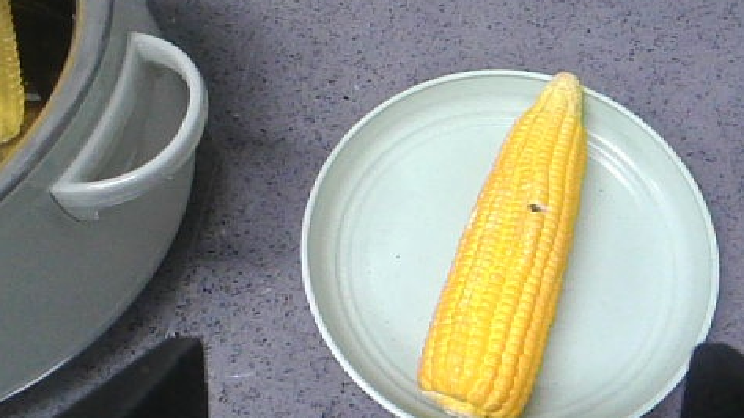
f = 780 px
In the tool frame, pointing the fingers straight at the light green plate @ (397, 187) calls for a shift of 25 mm left and 65 mm down.
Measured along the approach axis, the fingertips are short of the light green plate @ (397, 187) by 273 mm.
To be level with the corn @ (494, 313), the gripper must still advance 187 mm.
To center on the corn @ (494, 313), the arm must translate right.
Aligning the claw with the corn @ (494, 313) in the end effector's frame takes 20 mm right and 90 mm down.
